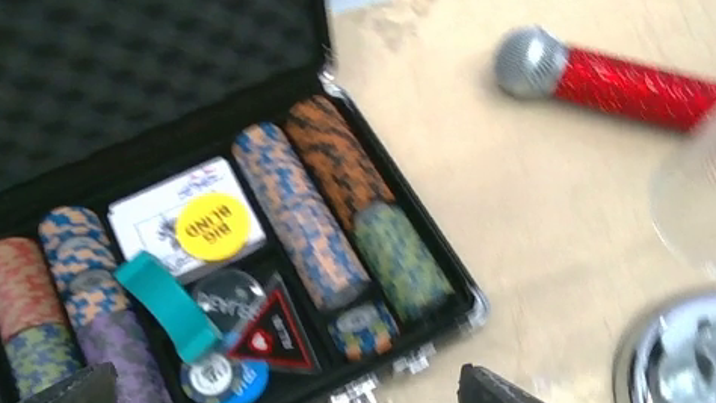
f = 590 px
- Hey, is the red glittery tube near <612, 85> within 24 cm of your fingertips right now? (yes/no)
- No
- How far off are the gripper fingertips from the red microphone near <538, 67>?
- 37.9 cm
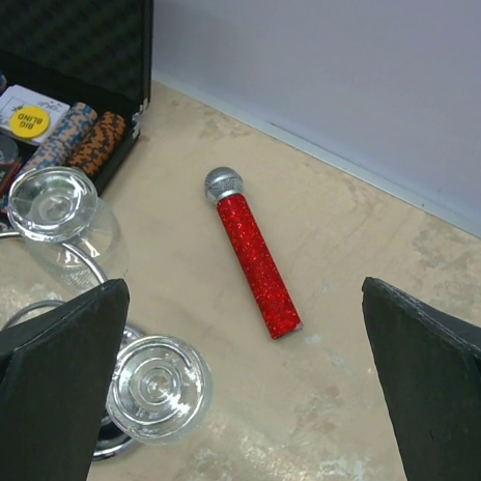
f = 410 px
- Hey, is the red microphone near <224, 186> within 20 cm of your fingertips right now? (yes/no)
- No
